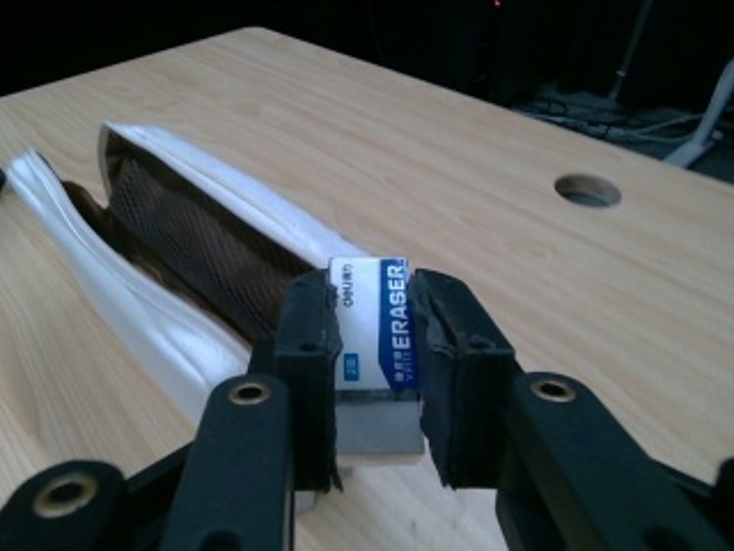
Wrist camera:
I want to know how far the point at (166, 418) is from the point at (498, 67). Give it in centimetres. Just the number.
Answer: 184.0
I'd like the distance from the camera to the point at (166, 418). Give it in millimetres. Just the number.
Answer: 241
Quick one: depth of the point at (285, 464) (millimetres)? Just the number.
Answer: 53
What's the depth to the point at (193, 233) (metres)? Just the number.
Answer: 0.240
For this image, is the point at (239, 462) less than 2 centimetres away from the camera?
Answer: No.
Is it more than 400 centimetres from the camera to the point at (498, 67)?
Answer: No.
